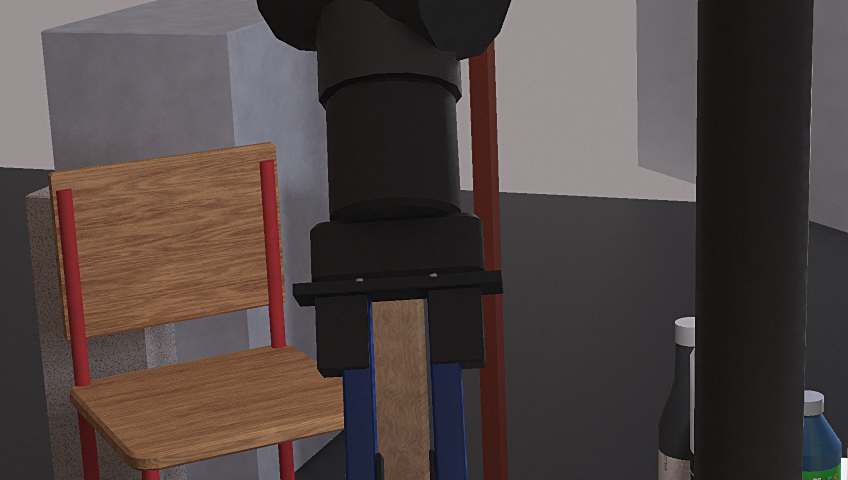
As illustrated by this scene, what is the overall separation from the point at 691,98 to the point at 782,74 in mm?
5364

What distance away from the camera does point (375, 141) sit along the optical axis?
79.0cm

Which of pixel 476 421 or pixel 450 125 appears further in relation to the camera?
pixel 476 421

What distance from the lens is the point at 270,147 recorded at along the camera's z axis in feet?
10.445

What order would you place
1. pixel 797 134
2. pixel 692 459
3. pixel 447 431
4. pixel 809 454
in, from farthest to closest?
pixel 809 454 → pixel 692 459 → pixel 797 134 → pixel 447 431

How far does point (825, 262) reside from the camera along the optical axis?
5304 mm

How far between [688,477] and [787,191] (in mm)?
535

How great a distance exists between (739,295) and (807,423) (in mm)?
539

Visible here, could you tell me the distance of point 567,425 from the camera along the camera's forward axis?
13.380ft

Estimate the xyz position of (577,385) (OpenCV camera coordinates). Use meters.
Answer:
(0.384, 0.364, 4.340)

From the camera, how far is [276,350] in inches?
128.16

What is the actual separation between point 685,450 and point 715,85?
555mm

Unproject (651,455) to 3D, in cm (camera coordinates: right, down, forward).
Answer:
(50.9, 48.3, 388.0)

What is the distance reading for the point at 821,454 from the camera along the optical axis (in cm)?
153.0

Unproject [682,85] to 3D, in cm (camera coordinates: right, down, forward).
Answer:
(94.5, -56.5, 633.6)

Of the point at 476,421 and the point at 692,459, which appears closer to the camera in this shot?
the point at 692,459

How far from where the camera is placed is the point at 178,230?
3137mm

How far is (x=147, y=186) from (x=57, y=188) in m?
0.163

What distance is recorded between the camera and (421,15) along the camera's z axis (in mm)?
793

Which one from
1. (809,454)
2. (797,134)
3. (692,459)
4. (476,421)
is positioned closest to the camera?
(797,134)

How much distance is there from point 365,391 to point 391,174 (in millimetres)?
99

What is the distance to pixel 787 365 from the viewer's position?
3.446 ft
